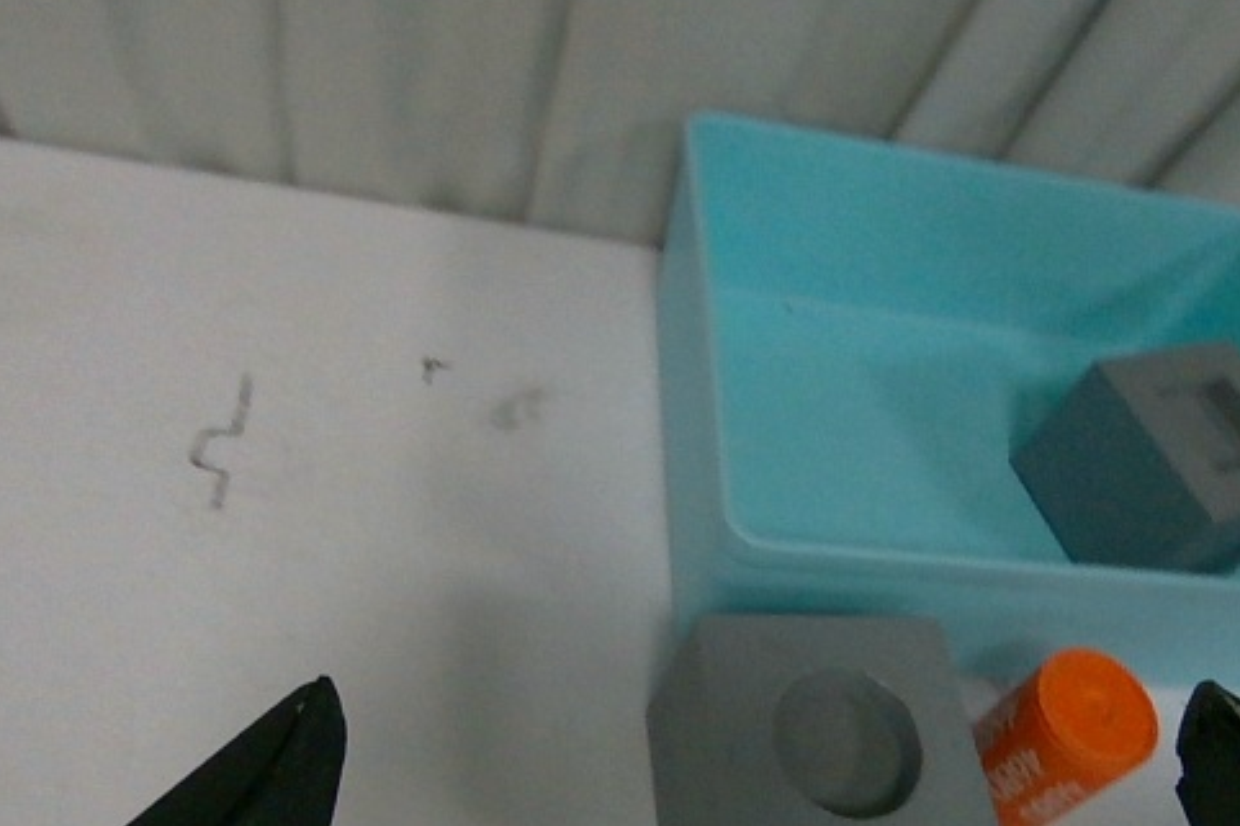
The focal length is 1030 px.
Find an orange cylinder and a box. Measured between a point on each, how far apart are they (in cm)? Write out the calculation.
Orange cylinder: at (1061, 742), depth ≈ 34.0 cm
Box: at (713, 425), depth ≈ 36.4 cm
Difference across the image ≈ 15.6 cm
Depth difference = 36.4 - 34.0 = 2.4 cm
Straight-line distance = √(difference across the image² + depth difference²) = √(15.6² + 2.4²) = 15.8 cm
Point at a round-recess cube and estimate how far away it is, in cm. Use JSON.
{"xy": [824, 811], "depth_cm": 30.7}
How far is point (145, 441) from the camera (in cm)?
42.7
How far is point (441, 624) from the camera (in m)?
0.41
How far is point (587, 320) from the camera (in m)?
0.52
